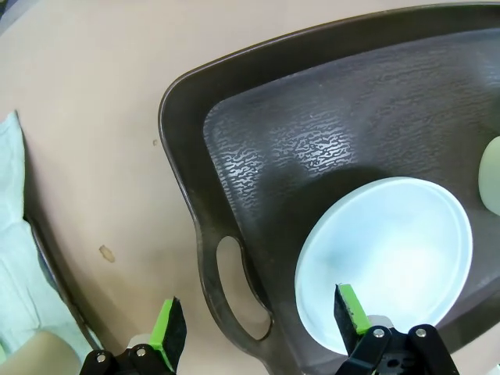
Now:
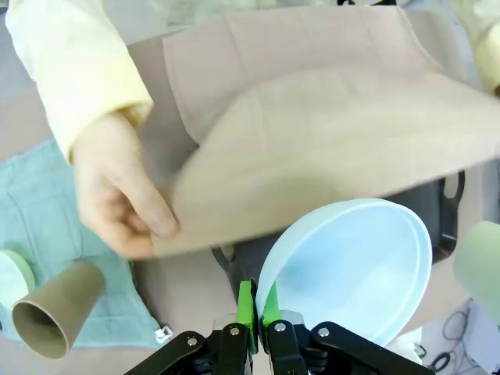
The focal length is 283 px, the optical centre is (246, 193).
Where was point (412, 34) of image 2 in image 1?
out of view
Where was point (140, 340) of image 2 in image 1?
out of view
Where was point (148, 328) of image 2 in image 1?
out of view
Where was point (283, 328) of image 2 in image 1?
on the gripper
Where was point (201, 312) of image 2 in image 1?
out of view
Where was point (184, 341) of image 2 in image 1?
on the gripper
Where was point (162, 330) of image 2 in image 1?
out of view
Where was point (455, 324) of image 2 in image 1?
out of view
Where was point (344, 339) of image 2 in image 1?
on the gripper
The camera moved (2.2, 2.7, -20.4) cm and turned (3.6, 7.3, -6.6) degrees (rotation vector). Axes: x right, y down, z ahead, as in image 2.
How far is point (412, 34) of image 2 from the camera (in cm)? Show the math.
Match in image 1: out of view, so can't triangulate
Estimated depth ≈ 38.7 cm
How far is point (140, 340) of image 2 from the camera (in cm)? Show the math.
Match in image 1: out of view, so can't triangulate
Estimated depth ≈ 41.1 cm
